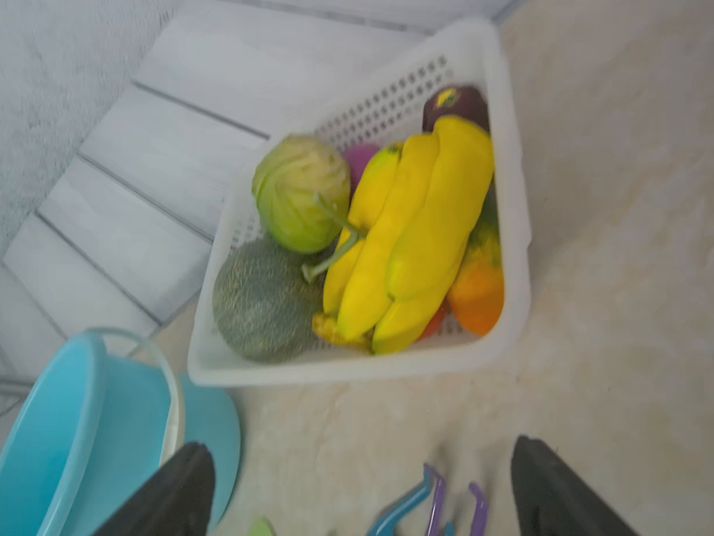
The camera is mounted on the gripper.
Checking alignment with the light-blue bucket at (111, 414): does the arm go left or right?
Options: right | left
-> left
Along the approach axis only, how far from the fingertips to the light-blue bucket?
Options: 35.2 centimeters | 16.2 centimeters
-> 16.2 centimeters
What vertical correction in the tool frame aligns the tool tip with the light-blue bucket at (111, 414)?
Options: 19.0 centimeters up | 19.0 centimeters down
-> 19.0 centimeters down
